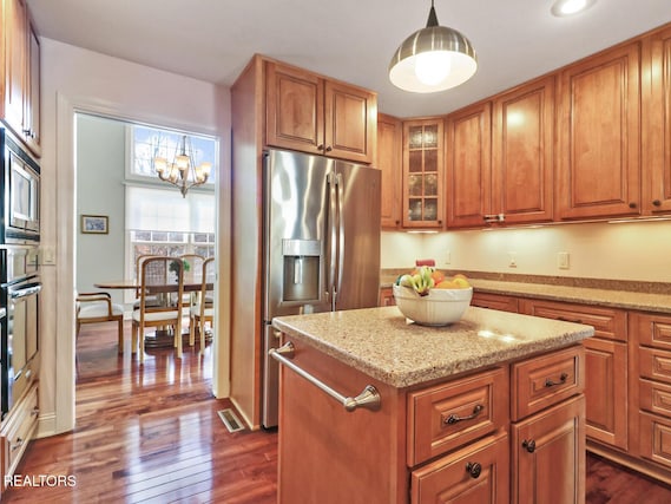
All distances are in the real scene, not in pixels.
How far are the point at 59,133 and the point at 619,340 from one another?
351 cm

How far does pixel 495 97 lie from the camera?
282cm

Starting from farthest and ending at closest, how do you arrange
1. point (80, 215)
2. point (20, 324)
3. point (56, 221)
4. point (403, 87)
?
point (80, 215)
point (56, 221)
point (20, 324)
point (403, 87)

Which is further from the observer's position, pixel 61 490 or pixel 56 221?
pixel 56 221

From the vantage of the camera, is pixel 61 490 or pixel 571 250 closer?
pixel 61 490

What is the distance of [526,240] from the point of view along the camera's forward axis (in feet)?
9.50

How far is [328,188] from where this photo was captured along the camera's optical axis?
241cm

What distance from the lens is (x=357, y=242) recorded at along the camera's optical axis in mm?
2549

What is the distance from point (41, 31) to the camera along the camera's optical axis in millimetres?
2143

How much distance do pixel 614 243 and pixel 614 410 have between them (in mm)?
1121

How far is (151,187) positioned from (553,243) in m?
5.90

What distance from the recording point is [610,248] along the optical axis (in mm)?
2397

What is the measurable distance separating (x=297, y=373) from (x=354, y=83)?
2267 millimetres

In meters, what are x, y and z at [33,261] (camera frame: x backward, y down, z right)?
(-2.07, 0.05, -1.73)

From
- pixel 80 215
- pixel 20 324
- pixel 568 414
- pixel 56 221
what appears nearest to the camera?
pixel 568 414

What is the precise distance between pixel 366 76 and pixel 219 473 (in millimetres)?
2672

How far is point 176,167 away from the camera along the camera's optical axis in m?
4.44

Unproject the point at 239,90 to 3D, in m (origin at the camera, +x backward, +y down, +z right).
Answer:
(-2.61, -1.19, -0.70)

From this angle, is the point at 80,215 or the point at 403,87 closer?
the point at 403,87

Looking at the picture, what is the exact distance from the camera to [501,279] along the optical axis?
306 centimetres

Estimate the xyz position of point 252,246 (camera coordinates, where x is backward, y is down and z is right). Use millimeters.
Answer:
(-2352, -39, -544)

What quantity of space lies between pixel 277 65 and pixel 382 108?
1133 millimetres

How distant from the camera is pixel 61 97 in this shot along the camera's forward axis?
7.40ft
